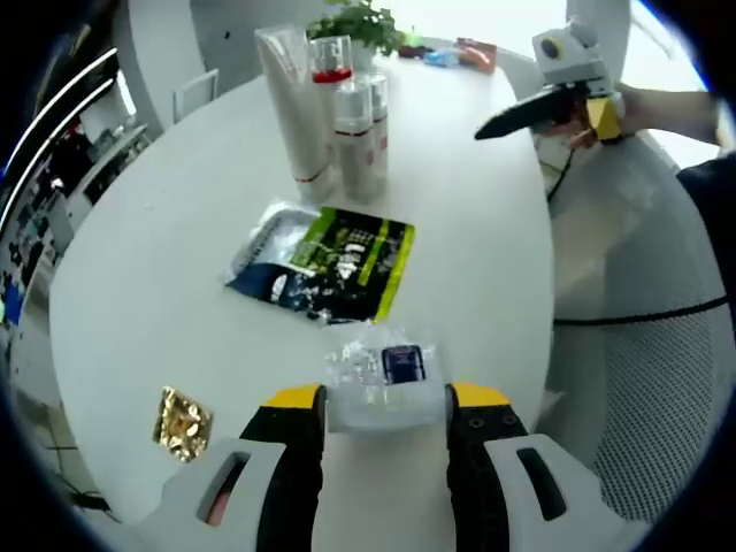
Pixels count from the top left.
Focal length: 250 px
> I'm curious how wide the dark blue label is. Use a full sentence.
Width-wise, the dark blue label comes in at 2.2 cm.
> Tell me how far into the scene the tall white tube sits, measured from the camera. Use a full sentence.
Measured from the camera, the tall white tube is 15.8 cm away.
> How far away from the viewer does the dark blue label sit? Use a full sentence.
The dark blue label has a depth from the camera of 12.4 cm.
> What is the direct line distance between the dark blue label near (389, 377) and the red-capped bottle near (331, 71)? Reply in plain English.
Straight-line distance, the dark blue label to the red-capped bottle: 25.8 cm.
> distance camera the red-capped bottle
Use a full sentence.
The distance between the lens and the red-capped bottle is 17.1 cm.
